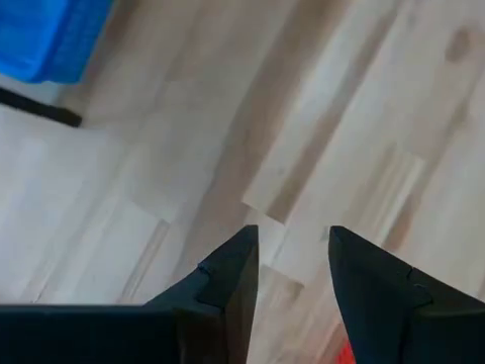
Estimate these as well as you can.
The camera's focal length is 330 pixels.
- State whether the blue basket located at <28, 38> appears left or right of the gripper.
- left
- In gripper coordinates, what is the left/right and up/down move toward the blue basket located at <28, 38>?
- left by 7.5 in and up by 3.0 in
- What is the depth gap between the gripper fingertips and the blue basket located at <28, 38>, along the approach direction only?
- 6.5 in
